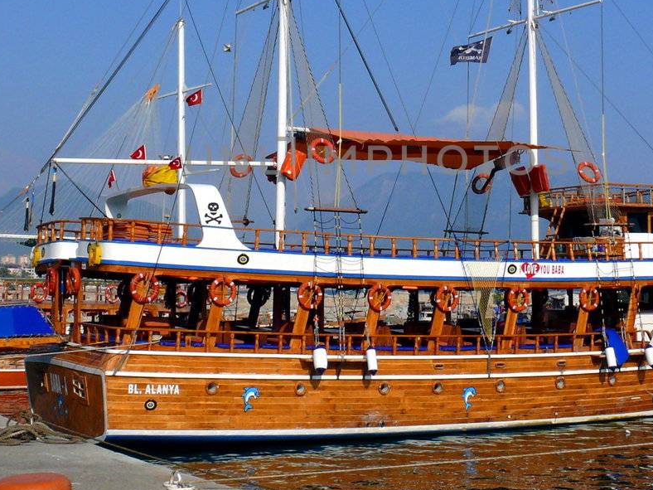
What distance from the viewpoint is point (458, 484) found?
21.0 metres

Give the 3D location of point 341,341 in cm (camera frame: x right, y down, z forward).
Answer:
(36, 220, 2564)

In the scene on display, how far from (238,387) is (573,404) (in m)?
9.65

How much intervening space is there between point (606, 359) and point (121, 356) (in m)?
13.2

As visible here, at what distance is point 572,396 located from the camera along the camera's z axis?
2895 centimetres

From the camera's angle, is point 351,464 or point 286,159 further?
point 286,159

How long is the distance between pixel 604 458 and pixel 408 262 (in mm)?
6480

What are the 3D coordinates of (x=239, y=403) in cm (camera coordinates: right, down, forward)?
(-187, 342, 2443)

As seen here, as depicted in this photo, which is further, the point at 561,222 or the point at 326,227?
the point at 561,222

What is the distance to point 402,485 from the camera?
20.7 m

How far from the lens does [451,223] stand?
3261cm

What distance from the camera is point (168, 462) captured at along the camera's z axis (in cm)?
2083

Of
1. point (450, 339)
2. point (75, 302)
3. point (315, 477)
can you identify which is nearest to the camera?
point (315, 477)

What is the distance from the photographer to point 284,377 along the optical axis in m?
24.9

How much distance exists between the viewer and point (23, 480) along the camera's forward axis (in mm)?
6913

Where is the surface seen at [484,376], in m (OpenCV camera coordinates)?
(3.91, 3.25, 27.49)

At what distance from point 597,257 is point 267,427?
35.8ft

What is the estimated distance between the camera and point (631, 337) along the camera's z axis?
99.6ft

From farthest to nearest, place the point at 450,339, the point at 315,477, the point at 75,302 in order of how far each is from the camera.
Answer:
the point at 450,339
the point at 75,302
the point at 315,477

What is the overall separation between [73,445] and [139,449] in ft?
21.7

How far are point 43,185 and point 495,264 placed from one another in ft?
40.4

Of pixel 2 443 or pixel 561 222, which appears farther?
pixel 561 222

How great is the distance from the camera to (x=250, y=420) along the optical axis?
80.6 ft
